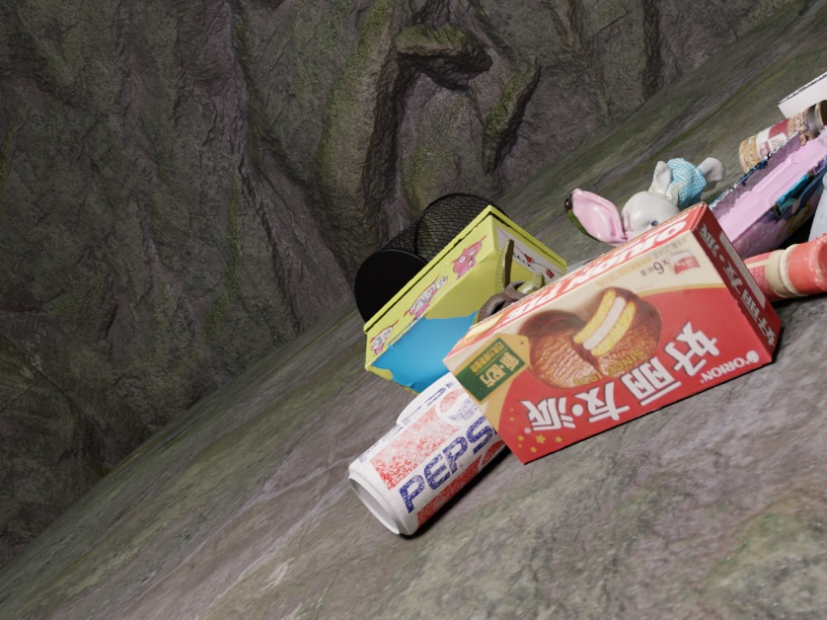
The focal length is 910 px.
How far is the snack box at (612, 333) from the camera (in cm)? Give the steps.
Opposite edges: (486, 416), (751, 273)
Real span ≈ 23.0 cm
Span in the image = √((751 - 486)² + (416 - 273)²) = 301 px
Distance = focal length × real span / span in the image = 910 × 23.0 / 301 = 69.5 cm
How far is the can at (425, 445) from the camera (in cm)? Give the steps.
Opposite edges: (368, 511), (478, 406)
Real span ≈ 13.0 cm
Span in the image = √((478 - 368)² + (511 - 406)²) = 152 px
Distance = focal length × real span / span in the image = 910 × 13.0 / 152 = 77.8 cm
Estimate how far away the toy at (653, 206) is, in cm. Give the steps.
Opposite edges: (568, 218), (724, 167)
Real span ≈ 19.3 cm
Span in the image = √((724 - 568)² + (218 - 167)²) = 164 px
Distance = focal length × real span / span in the image = 910 × 19.3 / 164 = 107.1 cm
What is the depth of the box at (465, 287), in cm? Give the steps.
Opposite edges: (379, 376), (530, 234)
Real span ≈ 22.8 cm
Span in the image = √((530 - 379)² + (376 - 234)²) = 207 px
Distance = focal length × real span / span in the image = 910 × 22.8 / 207 = 100.2 cm
